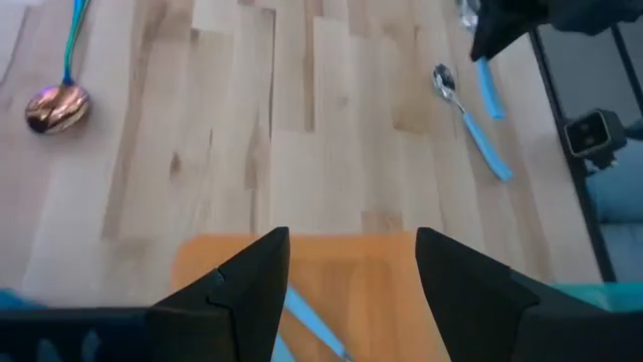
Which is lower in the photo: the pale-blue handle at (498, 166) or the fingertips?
The fingertips.
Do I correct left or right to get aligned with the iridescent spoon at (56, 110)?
Left.
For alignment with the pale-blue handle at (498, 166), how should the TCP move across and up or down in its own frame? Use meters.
Right 0.19 m, then down 0.05 m.
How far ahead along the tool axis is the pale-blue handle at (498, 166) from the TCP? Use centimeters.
Approx. 25 cm.
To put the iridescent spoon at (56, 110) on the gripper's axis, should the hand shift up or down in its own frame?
Up.
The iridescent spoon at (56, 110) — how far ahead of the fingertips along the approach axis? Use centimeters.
Approx. 17 cm.
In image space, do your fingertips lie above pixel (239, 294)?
Yes.
